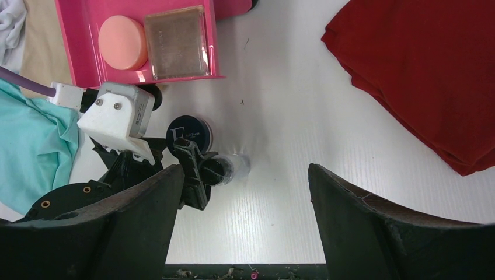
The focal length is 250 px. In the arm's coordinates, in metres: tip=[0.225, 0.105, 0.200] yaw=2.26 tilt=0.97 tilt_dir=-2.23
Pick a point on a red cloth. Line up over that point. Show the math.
Red cloth: at (411, 46)
Going straight down, the gripper lands at: (290, 160)
Error right in the picture: about 0.137 m
Error up in the picture: about 0.127 m
Picture right, in the arm's axes = (cos(yaw), sin(yaw)) = (cos(2.26), sin(2.26)) = (-0.636, 0.772)
Picture up, in the arm's axes = (-sin(yaw), cos(yaw)) = (-0.772, -0.636)
Move = error right * picture right + error up * picture up = 0.137 * (-0.636, 0.772) + 0.127 * (-0.772, -0.636) = (-0.185, 0.025) m
New position = tip + move = (0.225, 0.105) + (-0.185, 0.025) = (0.040, 0.130) m
Length of the move = sqrt((-0.185)^2 + 0.025^2) = 0.187 m
Lined up already (within 0.02 m)? 0.187 >= 0.02, so no
